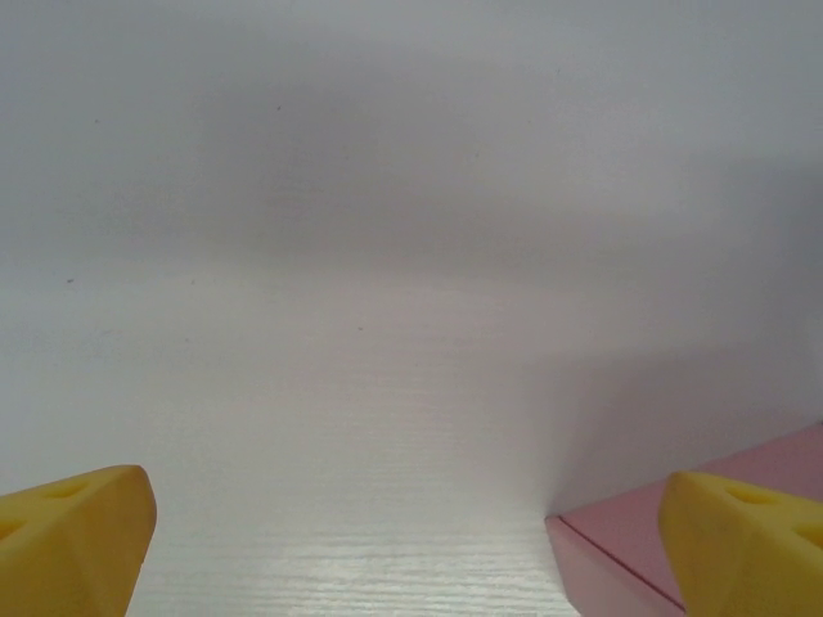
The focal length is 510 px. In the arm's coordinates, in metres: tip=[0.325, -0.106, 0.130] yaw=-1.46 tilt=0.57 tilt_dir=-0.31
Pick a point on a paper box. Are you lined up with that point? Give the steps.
Paper box: pixel (617, 546)
Going straight down, the gripper lands at: (346, 409)
Gap right in the picture ≈ 0.091 m
Gap up in the picture ≈ -0.045 m
Picture right, in the arm's axes = (cos(yaw), sin(yaw)) = (cos(-1.46), sin(-1.46)) = (0.111, -0.994)
Picture up, in the arm's axes = (-sin(yaw), cos(yaw)) = (0.994, 0.111)
Move = gap right × picture right + gap up × picture up = 0.091 × (0.111, -0.994) + (-0.045) × (0.994, 0.111) = (-0.035, -0.095) m
Target = tip + move = (0.325, -0.106) + (-0.035, -0.095) = (0.290, -0.201) m
Distance to move = √((-0.035)² + (-0.095)²) = 0.101 m
Lined up (within 0.02 m)? 0.101 ≥ 0.02, so no
